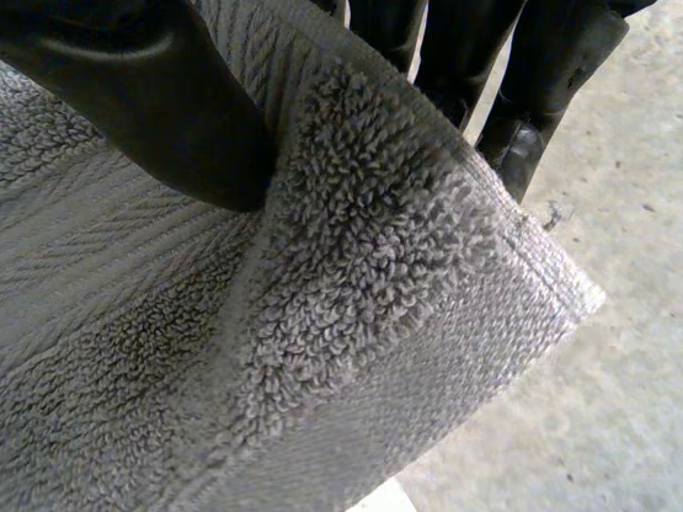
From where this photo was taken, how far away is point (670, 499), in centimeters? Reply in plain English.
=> Point (670, 499) is at a depth of 57.4 cm.
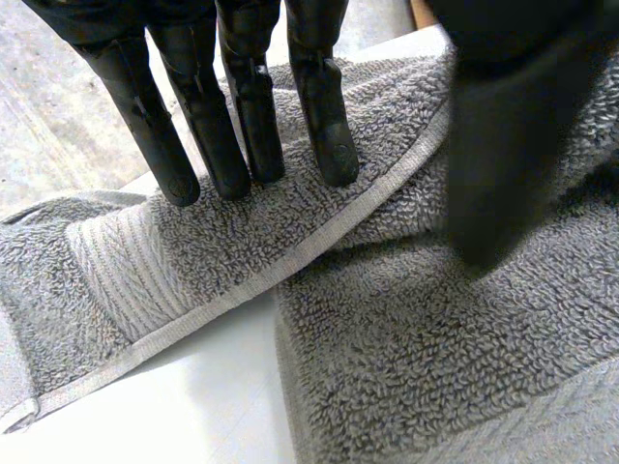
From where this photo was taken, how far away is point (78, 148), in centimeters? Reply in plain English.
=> Point (78, 148) is at a depth of 56.4 cm.
